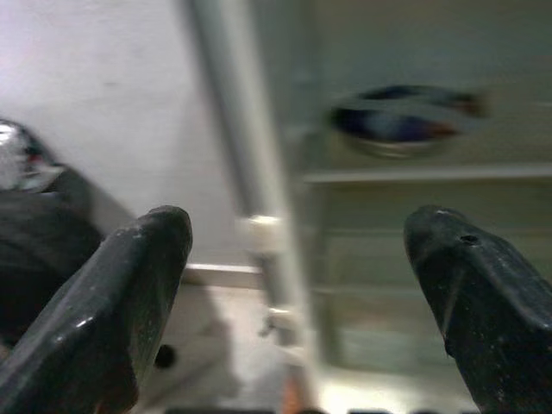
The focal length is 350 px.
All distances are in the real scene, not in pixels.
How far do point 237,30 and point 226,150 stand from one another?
0.085 metres

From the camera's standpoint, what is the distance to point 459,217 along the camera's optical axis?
86 millimetres

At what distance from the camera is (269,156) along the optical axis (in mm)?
274

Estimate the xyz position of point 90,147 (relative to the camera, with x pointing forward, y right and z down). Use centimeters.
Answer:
(85.3, -46.2, -14.7)

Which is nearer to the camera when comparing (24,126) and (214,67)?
(214,67)

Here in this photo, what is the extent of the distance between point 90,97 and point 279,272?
0.670 m

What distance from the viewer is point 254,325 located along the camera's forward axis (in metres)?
0.947

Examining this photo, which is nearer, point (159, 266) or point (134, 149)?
point (159, 266)

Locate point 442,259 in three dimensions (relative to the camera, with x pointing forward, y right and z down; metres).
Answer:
(0.079, 0.037, 0.012)

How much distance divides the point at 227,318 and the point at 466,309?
3.172ft

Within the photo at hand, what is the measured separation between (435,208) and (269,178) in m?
0.197

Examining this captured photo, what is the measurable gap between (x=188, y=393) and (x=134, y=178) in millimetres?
545

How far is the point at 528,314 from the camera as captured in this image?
2.24 inches

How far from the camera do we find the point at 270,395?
81.6 centimetres

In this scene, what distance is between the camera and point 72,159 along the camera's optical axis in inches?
34.81

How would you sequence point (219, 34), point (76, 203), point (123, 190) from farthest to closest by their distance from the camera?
point (123, 190), point (76, 203), point (219, 34)

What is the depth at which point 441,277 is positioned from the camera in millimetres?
80

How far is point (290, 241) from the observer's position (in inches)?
13.12

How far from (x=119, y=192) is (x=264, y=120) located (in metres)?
0.781

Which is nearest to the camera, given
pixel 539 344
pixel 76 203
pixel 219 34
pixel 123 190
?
pixel 539 344

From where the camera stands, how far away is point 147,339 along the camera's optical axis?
0.071m

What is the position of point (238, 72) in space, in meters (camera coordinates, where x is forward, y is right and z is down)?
(0.229, -0.026, -0.088)
